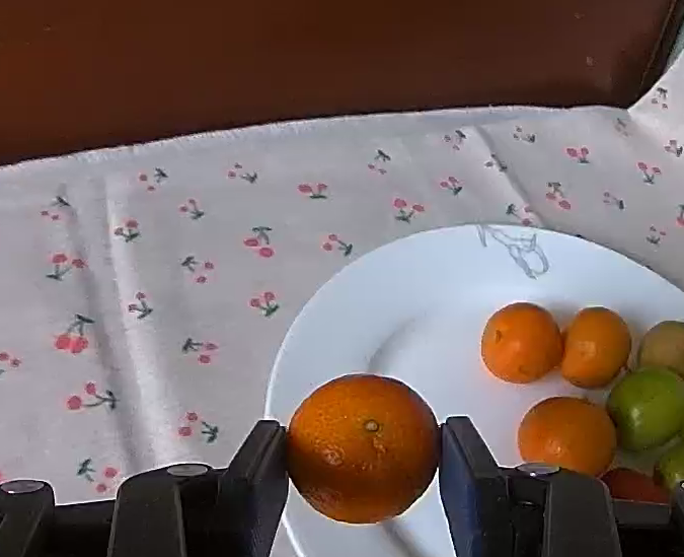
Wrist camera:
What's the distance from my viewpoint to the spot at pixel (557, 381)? I'd estimate 278 mm.
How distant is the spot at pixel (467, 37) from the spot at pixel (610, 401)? About 198 mm, straight-line.
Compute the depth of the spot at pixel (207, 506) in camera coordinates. The spot at pixel (207, 506) sits about 109 mm away.
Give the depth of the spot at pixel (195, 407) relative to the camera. Its depth is about 256 mm.
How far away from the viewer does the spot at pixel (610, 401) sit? About 258 mm from the camera.
